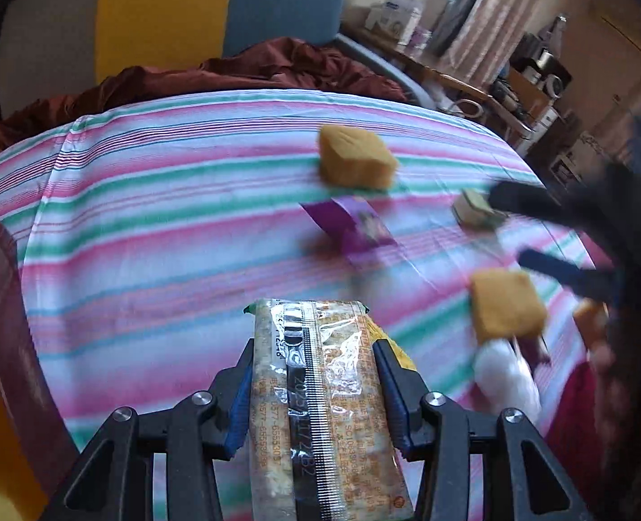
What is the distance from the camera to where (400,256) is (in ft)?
0.721

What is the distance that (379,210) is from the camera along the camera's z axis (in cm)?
24.4

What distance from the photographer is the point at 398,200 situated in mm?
262

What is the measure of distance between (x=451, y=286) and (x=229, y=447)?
21.3cm

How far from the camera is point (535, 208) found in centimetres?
9.5

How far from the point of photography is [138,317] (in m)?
0.132

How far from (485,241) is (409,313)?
16.1 centimetres

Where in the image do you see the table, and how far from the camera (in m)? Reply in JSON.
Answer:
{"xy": [166, 228], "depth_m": 0.170}

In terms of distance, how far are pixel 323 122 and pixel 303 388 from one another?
0.991 feet

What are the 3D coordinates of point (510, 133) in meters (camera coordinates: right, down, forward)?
(1.350, -0.916, 1.479)

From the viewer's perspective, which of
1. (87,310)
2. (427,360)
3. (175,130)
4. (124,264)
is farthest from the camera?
(175,130)

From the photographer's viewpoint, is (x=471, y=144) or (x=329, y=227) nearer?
(x=329, y=227)

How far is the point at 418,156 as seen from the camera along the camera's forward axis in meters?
0.331

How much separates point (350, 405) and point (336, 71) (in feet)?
2.099

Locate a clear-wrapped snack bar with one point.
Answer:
[324, 426]

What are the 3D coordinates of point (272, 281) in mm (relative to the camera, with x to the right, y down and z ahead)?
(-30, 13, 173)

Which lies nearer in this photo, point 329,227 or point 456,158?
point 329,227

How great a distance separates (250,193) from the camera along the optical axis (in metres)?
0.209

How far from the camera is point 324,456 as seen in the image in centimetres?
7.0
